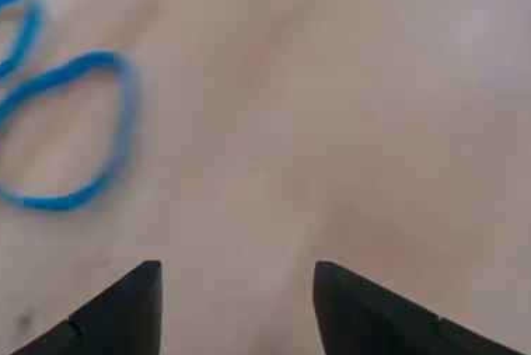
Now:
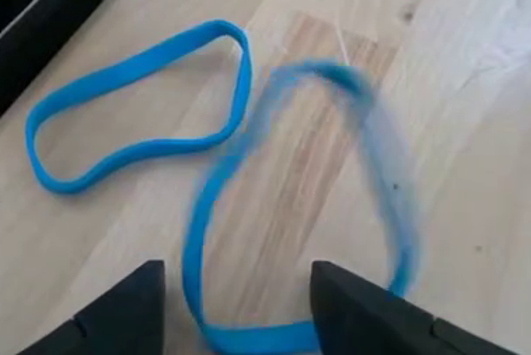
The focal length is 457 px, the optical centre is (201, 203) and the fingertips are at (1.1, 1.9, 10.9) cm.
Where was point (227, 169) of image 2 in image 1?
[17, 96]
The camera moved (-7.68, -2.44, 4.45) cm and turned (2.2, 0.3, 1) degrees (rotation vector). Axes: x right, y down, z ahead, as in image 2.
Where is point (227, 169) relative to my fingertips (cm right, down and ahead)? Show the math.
Same point in image 1: (17, 96)
Lens distortion: small
Corrected for the turn = (17, 96) rotated by (-2.2, -0.3, -1) degrees = (14, 117)
Parallax in x = 14 − 227 = -213 px
Pixels from centre = 14 − 201 = -187 px
Depth = (focal length × move right − pixels from centre × move ahead) / parallax = (457 × (-7.68) − (-187) × 4.45) / (-213) = (-3509.76 − (-832.15)) / (-213) = -2677.61 / (-213) = 12.6 cm
Right of the camera = (x − centre x) × depth / focal length = (227 − 201) × 12.6 / 457 = 0.7 cm
Down from the camera = (y − centre y) × depth / focal length = (169 − 203) × 12.6 / 457 = -0.9 cm
From the fingertips = (right, down, depth) − fingertips = (0.7, -0.9, 12.6) − (1.1, 1.9, 10.9) = (-0.4, -2.8, 1.7) cm
Between the fingers? no
